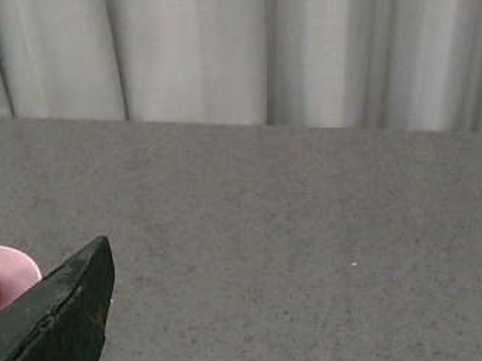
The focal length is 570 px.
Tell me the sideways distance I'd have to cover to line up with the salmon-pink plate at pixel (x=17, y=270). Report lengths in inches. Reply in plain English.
Lining my fingers up with the salmon-pink plate at pixel (x=17, y=270) takes a sideways move of 8.7 in left.

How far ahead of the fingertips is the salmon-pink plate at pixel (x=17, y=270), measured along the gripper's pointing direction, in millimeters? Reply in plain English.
Counting only the direction the gripper points, the salmon-pink plate at pixel (x=17, y=270) is ahead of the jaw tips by 247 mm.

